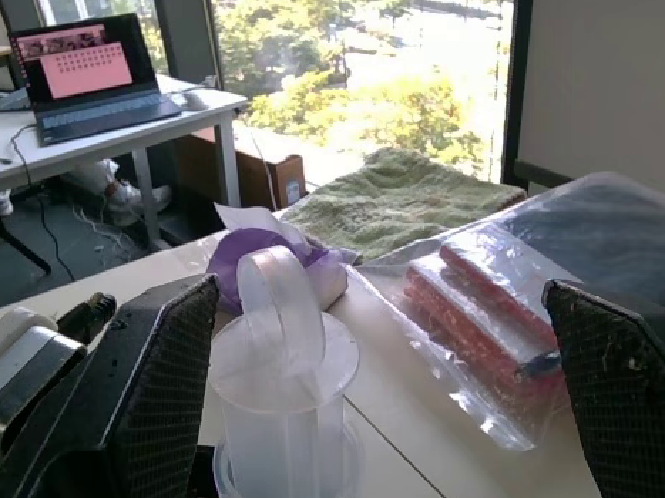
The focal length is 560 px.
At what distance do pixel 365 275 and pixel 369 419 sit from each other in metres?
0.172

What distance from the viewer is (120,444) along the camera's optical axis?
59 mm

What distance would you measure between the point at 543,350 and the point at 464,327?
6.6 cm

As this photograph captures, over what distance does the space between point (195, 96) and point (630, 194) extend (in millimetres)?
1123

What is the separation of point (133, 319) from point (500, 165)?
42.26 inches

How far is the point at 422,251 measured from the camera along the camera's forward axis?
0.542 meters

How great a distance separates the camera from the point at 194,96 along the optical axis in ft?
4.696

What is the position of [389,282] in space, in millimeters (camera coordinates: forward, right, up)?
(557, 55, -33)

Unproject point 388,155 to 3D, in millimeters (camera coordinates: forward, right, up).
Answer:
(815, 78, 131)

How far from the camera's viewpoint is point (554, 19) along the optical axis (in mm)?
886

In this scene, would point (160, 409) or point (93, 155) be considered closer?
point (160, 409)

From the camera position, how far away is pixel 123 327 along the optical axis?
0.072 meters

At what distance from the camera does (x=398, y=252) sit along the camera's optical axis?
54.6 cm

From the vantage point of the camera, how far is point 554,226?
0.529 meters

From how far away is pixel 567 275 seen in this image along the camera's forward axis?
0.471 m

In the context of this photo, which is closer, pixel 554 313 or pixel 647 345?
pixel 647 345

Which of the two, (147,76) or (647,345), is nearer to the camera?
(647,345)

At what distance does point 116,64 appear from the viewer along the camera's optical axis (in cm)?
140.1

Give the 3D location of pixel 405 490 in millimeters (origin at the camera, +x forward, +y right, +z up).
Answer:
(380, 49, -164)

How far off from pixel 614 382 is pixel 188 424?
0.197ft

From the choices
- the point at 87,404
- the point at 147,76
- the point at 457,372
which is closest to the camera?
the point at 87,404

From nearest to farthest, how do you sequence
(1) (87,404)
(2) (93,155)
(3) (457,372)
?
(1) (87,404) < (3) (457,372) < (2) (93,155)

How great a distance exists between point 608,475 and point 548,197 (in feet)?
1.735
